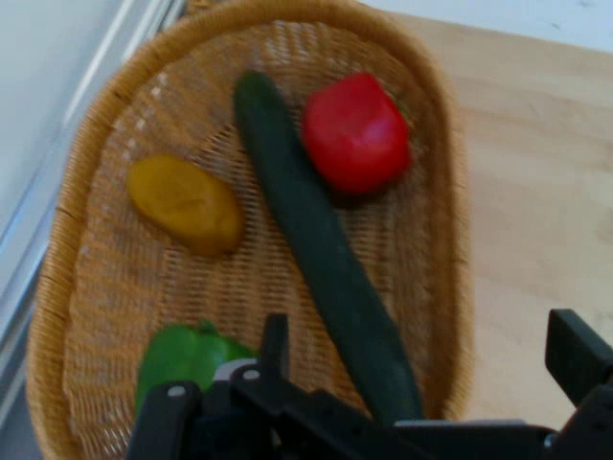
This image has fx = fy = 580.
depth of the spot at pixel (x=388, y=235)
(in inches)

The depth is 15.6 inches.

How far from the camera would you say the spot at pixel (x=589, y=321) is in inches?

The depth is 14.1 inches.

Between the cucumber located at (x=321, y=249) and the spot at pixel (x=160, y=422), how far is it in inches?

Best guess: 9.8 inches.

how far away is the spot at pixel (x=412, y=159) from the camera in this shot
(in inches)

It's about 15.5 inches away.

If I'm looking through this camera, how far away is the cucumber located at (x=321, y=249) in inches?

Roughly 14.1 inches from the viewpoint.

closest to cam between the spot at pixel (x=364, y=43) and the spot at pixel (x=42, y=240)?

That would be the spot at pixel (x=364, y=43).

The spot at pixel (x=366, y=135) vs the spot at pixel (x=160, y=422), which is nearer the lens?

It's the spot at pixel (x=160, y=422).

